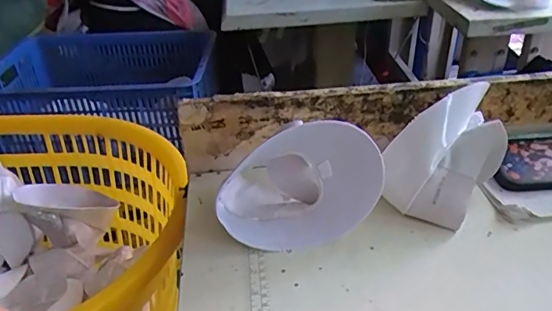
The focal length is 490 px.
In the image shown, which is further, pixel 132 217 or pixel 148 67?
pixel 148 67

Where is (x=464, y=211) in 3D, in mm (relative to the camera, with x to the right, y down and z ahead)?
(181, 54, 472)

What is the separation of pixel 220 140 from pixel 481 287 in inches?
12.05

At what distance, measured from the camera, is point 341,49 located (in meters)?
1.343

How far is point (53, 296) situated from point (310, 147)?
37.7 cm

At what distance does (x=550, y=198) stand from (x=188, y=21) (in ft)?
4.760

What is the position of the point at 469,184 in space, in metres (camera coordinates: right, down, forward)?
(0.186, 0.027, 0.471)

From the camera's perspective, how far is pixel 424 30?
5.982 ft

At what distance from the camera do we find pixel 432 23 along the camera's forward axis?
1.823 meters

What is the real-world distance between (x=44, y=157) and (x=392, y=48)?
1.427 m

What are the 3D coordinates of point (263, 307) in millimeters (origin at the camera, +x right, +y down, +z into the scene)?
(-10, 128, 414)

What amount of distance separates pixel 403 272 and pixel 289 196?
14.4cm

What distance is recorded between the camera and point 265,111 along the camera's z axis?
0.542m

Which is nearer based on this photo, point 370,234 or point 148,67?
point 370,234

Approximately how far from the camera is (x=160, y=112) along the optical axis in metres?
1.272

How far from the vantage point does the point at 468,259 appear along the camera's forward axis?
17.60 inches

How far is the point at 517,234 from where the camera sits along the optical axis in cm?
46.7

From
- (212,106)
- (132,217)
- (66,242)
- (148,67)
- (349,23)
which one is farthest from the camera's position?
(148,67)

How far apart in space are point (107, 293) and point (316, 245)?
20.3 cm

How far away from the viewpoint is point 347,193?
469 millimetres

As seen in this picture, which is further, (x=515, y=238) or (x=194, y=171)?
(x=194, y=171)

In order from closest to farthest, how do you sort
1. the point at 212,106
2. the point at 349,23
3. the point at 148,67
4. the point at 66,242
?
the point at 212,106 → the point at 66,242 → the point at 349,23 → the point at 148,67

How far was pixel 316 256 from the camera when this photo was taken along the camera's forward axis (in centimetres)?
45.9
